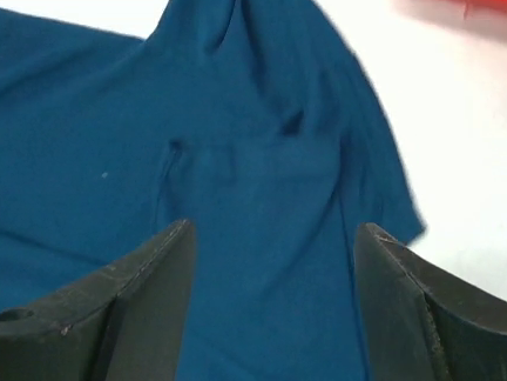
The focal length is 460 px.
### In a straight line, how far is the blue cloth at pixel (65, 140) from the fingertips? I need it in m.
0.327

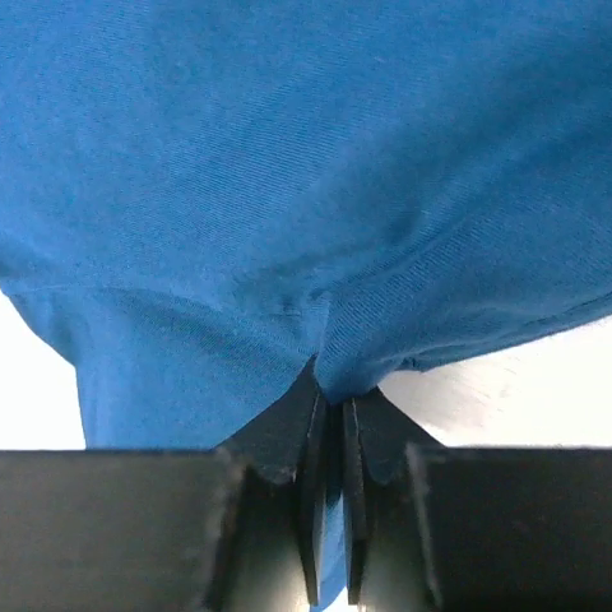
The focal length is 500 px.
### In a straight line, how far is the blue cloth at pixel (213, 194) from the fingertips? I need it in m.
0.060

